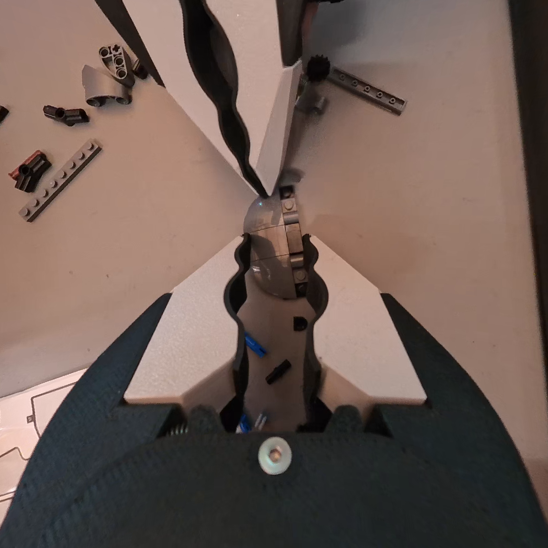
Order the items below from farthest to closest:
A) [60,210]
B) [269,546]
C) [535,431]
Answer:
[60,210] > [535,431] > [269,546]

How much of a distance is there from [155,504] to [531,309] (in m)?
0.191

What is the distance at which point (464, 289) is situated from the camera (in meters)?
0.151

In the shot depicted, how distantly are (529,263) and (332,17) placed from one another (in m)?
0.184

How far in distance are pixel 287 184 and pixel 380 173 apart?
0.055 metres

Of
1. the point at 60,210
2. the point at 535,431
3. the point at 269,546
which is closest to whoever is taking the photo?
the point at 269,546

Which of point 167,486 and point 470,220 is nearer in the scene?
point 167,486

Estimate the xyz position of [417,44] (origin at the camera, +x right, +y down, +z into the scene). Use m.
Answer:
(0.085, -0.136, 0.156)

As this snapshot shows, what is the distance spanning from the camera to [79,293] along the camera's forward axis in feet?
0.553

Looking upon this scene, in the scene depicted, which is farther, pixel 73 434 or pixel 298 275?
pixel 298 275

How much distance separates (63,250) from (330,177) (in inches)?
6.67

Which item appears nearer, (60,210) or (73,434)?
(73,434)

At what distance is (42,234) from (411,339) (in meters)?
0.211

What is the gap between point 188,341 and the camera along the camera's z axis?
0.077 metres

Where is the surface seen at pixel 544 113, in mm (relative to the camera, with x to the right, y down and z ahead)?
(143, -85, 139)

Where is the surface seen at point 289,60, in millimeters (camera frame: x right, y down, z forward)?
(5, -74, 92)

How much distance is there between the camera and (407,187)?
155mm

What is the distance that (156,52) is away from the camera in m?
0.106

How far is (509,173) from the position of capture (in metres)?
0.150

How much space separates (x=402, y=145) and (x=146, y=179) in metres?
0.154

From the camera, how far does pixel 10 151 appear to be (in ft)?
0.573

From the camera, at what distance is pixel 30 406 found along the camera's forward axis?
16.4 centimetres

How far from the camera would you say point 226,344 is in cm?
7.6
